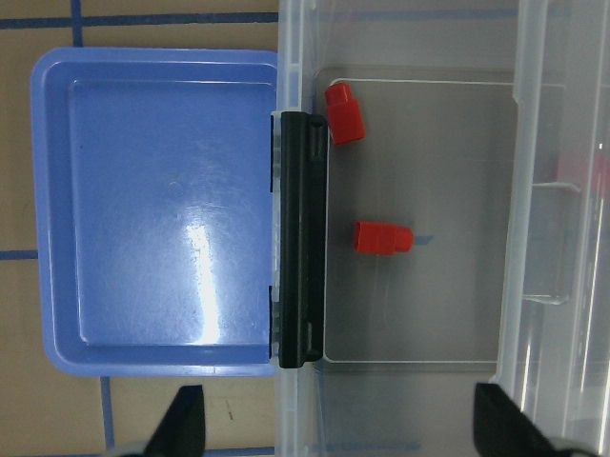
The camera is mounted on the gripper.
Q: gripper to the red block located at 379,238: go left or go right? Use a full sentence.
A: The side of the gripper that the red block located at 379,238 is on is the right.
Q: What planar move lines the claw up with the blue tray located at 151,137, no forward motion? Answer in cm. Use a full sentence.
A: Lining up the fingers on the blue tray means moving them 17.7cm to the left and 12.2cm up.
Q: Looking through the gripper camera, what's the vertical distance between the gripper's aim line and the red block located at 379,238? Answer in cm. Use a full sentence.
A: Measured in the wrist cam image, the red block located at 379,238's vertical distance from the end effector's aim line is 1.9cm up.
Q: Robot, how far forward along the gripper's axis is the red block located at 379,238 from your fingertips? Answer in cm. Use a full sentence.
A: Along the tool axis, the red block located at 379,238 sits beyond the tool tip by 28.9cm.
